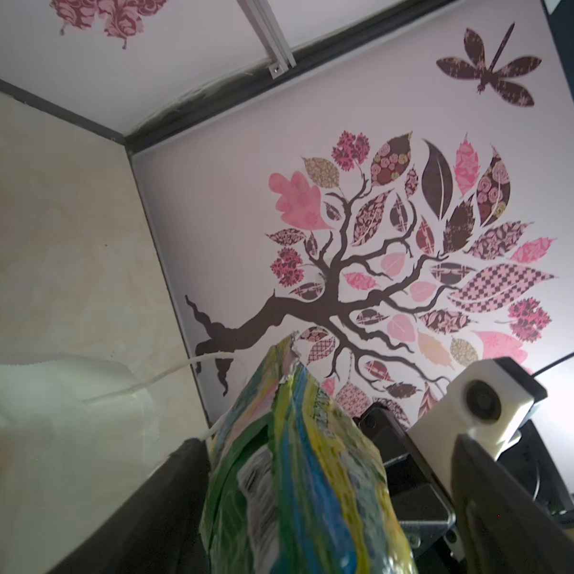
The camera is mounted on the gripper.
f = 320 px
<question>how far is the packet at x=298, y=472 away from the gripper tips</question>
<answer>0.7 in</answer>
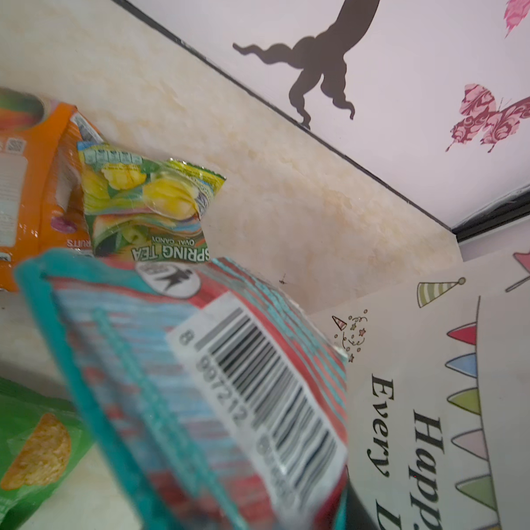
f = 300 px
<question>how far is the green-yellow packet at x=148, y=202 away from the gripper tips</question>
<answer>7.4 in</answer>
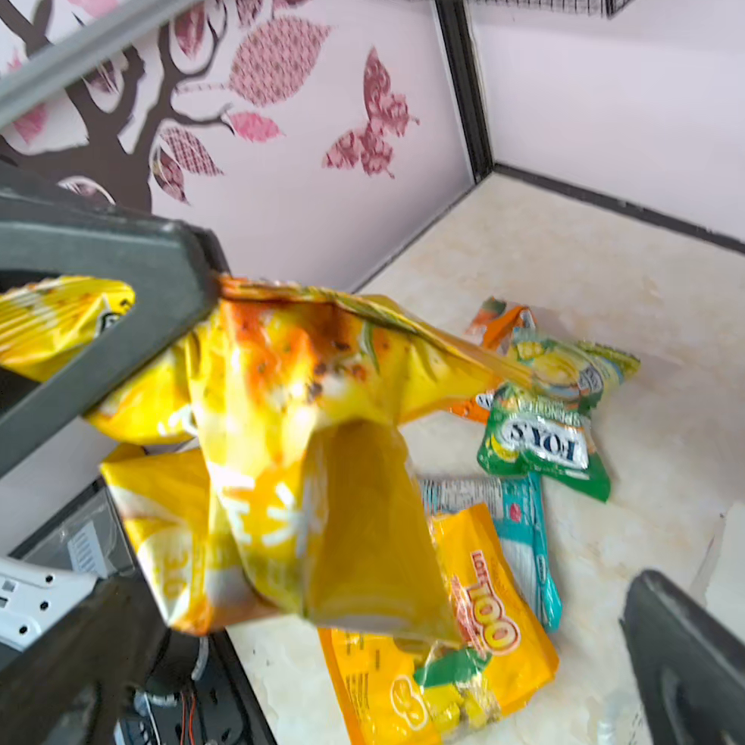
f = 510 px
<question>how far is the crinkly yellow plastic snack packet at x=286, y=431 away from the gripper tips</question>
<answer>1.3 in</answer>
